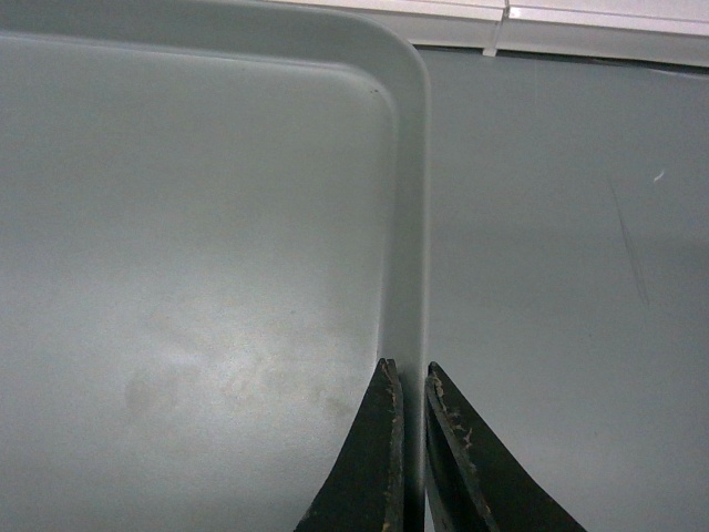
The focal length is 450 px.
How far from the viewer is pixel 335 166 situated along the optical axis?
0.14m

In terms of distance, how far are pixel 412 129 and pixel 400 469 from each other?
0.317ft

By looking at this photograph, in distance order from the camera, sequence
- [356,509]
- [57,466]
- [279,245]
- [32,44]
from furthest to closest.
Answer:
1. [32,44]
2. [279,245]
3. [57,466]
4. [356,509]

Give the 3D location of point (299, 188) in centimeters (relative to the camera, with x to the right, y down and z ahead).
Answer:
(-1.9, -2.5, 13.2)

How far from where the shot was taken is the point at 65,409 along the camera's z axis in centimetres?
9.9

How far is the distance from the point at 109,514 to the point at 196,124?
0.11m

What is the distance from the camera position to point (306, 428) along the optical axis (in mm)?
101

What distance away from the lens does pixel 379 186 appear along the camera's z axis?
0.13 metres

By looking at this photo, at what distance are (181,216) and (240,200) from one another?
0.056 feet

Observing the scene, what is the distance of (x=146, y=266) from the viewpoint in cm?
11.5

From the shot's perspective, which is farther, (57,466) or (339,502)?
(57,466)

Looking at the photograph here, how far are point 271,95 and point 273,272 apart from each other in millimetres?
65

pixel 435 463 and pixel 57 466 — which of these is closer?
pixel 435 463

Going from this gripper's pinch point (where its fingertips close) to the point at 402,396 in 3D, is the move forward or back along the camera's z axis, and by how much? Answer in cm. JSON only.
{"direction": "back", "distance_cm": 1.9}

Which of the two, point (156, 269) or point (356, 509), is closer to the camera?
point (356, 509)

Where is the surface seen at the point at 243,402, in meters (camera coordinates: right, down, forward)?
(-0.028, 0.030, 0.103)

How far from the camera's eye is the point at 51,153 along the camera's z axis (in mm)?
129

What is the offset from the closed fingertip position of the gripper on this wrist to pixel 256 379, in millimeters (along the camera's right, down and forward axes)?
(-34, 3, 4)

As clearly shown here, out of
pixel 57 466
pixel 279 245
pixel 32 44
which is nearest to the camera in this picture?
pixel 57 466

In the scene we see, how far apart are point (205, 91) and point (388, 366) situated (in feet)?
0.36

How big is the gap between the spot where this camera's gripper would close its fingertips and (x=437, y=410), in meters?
0.02

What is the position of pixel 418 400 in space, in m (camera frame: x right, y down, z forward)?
(0.010, 0.024, 0.081)

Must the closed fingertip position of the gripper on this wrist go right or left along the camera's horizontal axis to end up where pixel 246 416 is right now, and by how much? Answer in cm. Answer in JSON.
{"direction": "left", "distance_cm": 3.6}

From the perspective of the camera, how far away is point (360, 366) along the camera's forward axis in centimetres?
10.6

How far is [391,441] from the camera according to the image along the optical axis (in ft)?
0.23

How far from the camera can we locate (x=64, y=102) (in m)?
0.14
